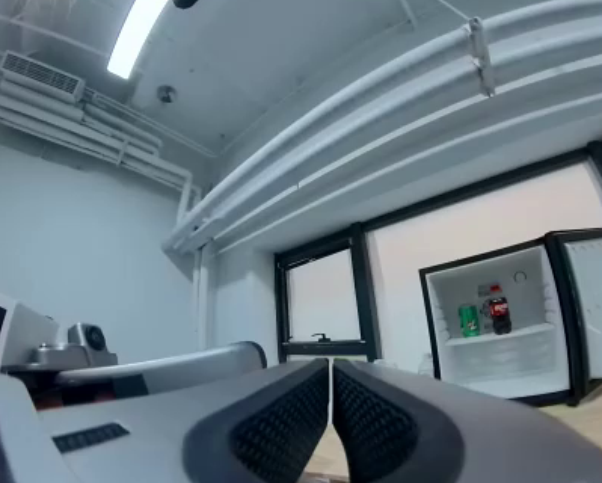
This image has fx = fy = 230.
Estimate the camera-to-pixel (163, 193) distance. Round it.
256 centimeters
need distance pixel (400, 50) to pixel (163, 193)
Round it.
280 centimeters
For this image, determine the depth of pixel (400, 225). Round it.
151 centimeters
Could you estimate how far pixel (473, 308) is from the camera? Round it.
64 centimeters
